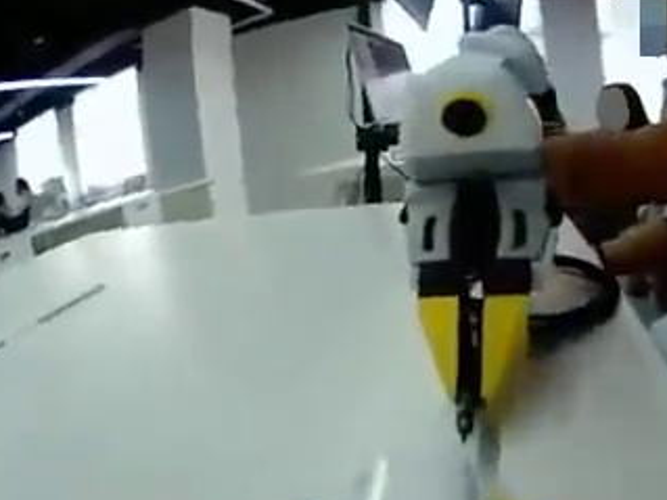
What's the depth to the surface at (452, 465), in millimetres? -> Estimated at 102 mm.
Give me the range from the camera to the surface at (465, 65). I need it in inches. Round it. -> Its depth is about 9 in.
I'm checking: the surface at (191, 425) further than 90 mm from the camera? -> Yes
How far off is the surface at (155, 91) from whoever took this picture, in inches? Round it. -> It's roughly 167 in from the lens.
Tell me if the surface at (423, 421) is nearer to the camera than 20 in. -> Yes
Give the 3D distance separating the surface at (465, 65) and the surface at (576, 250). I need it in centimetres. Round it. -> approx 29 cm
